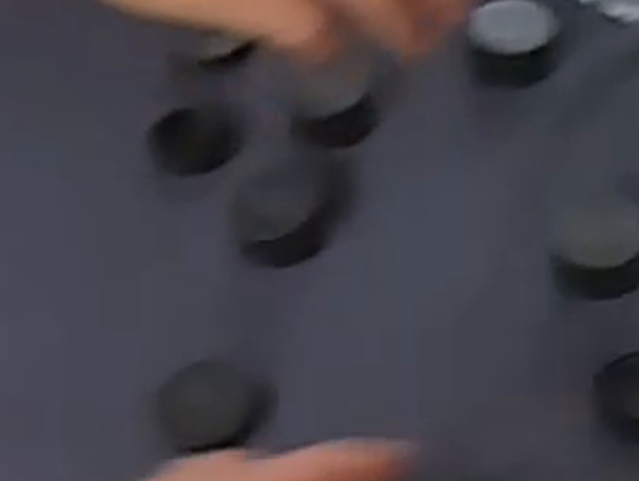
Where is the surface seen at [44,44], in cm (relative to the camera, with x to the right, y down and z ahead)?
(-11.1, -7.9, 57.6)

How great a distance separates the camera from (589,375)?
44.7 centimetres

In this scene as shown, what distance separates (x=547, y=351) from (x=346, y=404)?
70 mm

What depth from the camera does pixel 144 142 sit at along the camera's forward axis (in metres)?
0.541

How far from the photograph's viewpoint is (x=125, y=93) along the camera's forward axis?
1.832 feet

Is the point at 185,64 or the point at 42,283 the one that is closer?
the point at 42,283

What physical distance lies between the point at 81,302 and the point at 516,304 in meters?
0.151

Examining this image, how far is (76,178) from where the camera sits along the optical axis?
1.746 feet

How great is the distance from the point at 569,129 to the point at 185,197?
0.481 feet

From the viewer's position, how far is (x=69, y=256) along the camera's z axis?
1.654 feet

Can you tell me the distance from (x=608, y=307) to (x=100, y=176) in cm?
19.8

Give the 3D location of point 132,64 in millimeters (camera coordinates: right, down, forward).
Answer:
(-75, -71, 567)

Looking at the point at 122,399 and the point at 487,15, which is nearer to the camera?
the point at 122,399

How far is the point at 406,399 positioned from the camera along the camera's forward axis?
44.8cm

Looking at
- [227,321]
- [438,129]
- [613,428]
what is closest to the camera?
[613,428]

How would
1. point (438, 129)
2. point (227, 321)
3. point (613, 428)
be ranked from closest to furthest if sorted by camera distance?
1. point (613, 428)
2. point (227, 321)
3. point (438, 129)

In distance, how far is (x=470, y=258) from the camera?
1.610 feet

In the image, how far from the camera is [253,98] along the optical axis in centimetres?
55.1

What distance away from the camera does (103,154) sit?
1.768ft

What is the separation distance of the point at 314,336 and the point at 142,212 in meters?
0.089

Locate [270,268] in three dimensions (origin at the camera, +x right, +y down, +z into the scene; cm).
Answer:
(-1.7, 1.0, 49.9)

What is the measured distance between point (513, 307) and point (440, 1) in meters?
0.106
